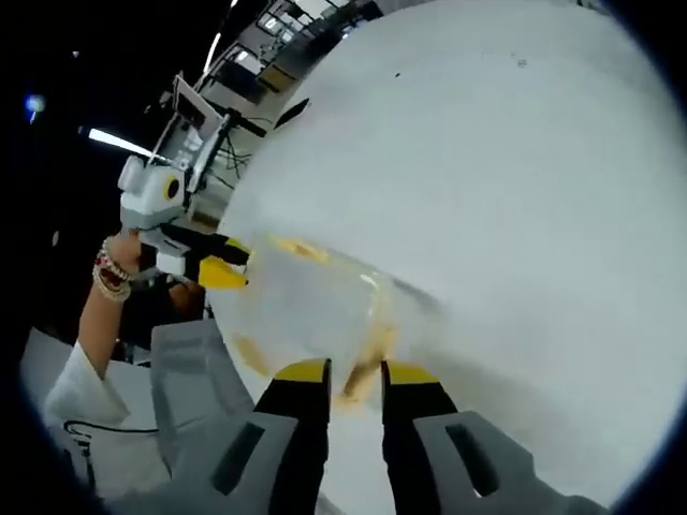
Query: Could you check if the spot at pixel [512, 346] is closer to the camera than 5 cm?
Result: No
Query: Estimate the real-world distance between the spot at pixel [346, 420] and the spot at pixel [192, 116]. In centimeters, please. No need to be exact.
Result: About 102 cm.
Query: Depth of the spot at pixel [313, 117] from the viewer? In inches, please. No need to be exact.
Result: Depth: 17 in.
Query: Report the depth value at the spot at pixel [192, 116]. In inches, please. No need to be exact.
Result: Depth: 23 in.
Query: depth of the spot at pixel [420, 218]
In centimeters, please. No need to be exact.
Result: Close to 20 cm.
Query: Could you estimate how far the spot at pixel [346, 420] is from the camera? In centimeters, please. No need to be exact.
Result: Depth: 19 cm.
